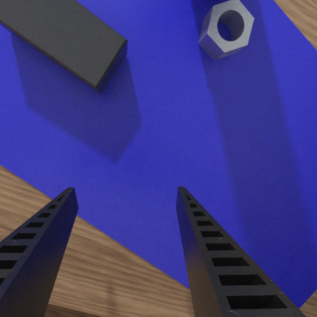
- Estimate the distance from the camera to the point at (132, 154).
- About 162 millimeters.
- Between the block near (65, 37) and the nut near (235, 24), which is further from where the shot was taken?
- The nut.
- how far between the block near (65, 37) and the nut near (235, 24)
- About 125 millimeters.
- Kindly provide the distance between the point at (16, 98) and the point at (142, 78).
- About 98 millimeters.
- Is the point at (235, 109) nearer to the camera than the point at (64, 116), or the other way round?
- The point at (64, 116).
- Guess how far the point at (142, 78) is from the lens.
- About 154 millimeters.
